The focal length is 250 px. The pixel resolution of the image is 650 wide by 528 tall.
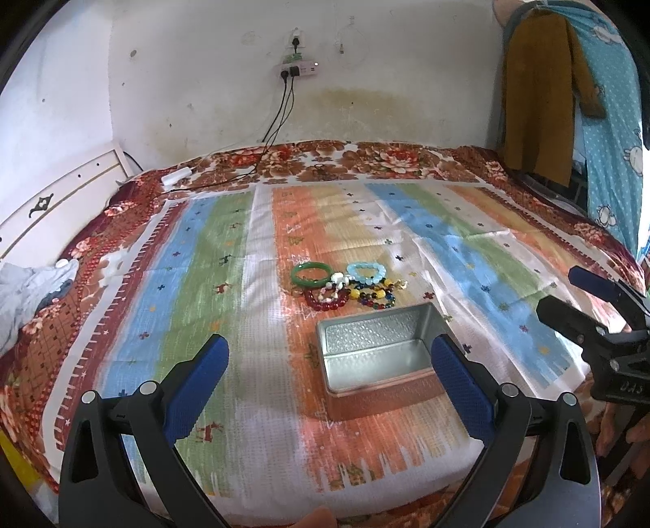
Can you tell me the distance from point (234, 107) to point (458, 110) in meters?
1.131

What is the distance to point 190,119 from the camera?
2.843 ft

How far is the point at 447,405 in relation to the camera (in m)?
0.226

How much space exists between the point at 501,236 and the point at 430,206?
0.754ft

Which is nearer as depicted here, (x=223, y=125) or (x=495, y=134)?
(x=223, y=125)

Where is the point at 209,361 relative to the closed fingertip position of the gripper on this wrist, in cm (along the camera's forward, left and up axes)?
(-4.2, 4.9, -0.3)

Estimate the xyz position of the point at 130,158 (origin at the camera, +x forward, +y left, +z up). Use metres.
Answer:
(0.874, 1.013, 0.557)

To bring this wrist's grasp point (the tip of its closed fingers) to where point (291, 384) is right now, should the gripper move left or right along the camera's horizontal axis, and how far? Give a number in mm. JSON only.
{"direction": "left", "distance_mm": 43}

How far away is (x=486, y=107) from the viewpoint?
0.995 m

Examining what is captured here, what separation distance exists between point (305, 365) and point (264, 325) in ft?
0.280

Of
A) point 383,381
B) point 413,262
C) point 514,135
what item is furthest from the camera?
point 514,135

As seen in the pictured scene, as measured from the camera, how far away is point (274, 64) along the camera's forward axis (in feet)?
2.595

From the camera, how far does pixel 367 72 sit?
0.869 meters

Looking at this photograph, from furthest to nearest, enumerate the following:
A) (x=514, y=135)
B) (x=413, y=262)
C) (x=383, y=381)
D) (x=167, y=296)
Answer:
(x=514, y=135)
(x=413, y=262)
(x=167, y=296)
(x=383, y=381)

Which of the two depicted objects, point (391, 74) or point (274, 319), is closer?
point (274, 319)

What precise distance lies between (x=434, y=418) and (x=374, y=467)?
0.084 m

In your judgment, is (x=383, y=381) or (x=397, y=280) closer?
(x=383, y=381)

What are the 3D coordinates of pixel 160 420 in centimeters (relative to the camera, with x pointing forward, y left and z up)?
(5.2, 5.1, -4.6)

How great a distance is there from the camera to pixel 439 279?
417mm

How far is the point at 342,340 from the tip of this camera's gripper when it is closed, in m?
0.161

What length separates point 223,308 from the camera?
14.01 inches

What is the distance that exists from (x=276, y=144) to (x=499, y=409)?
1187 millimetres

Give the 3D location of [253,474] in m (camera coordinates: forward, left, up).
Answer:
(0.169, 0.072, -0.196)

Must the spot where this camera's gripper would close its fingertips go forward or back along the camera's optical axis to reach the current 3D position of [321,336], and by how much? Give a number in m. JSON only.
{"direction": "forward", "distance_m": 0.134}

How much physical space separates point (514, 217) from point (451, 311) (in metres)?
0.618

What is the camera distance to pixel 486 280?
1.356ft

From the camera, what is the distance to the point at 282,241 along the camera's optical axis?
20.47 inches
